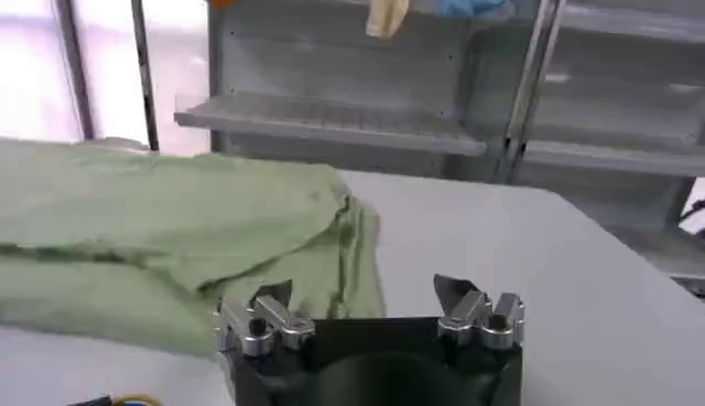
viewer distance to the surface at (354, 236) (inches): 13.8
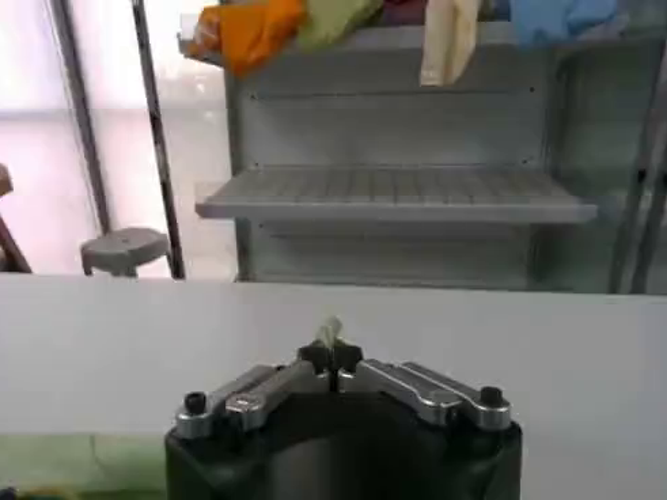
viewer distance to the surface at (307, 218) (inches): 41.5
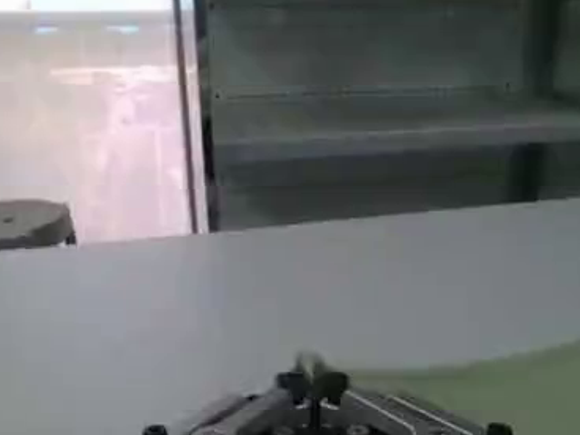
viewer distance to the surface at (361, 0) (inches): 49.5
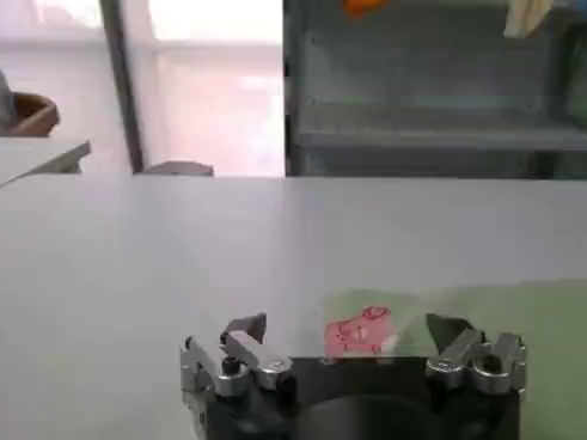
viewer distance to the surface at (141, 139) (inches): 68.1
